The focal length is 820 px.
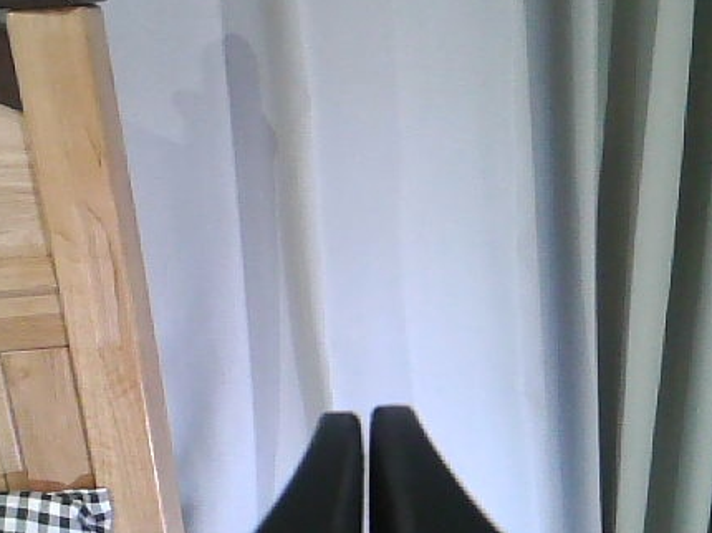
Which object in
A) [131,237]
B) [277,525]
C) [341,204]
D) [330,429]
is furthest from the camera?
[341,204]

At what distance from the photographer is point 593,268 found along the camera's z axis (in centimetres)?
91.8

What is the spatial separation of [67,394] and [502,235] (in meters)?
0.44

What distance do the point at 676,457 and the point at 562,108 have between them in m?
0.48

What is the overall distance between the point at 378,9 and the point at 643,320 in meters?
0.47

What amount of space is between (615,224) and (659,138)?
111 millimetres

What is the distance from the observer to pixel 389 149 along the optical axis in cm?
82.0

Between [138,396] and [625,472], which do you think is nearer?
[138,396]

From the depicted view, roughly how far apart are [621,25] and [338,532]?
889mm

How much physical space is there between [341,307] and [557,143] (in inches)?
11.82

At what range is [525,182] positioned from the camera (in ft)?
2.67

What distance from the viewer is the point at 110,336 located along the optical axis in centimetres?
73.3

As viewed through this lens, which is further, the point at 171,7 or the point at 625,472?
the point at 625,472

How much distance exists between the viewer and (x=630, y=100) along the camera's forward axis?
89.1 centimetres

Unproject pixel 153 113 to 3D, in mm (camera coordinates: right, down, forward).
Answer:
(-201, -152, 820)

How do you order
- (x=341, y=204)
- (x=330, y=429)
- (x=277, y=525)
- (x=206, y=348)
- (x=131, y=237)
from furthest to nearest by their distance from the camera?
(x=206, y=348)
(x=341, y=204)
(x=131, y=237)
(x=330, y=429)
(x=277, y=525)

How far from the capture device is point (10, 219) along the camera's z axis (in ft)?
2.33

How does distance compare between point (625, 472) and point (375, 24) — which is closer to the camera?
point (375, 24)

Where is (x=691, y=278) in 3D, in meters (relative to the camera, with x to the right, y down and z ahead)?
(0.396, 0.015, 0.973)

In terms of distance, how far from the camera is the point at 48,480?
78.8 cm

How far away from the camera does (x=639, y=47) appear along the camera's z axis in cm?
86.4

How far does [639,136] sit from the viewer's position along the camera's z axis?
0.88m

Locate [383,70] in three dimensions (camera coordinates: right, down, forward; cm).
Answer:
(2.7, -19.1, 79.8)
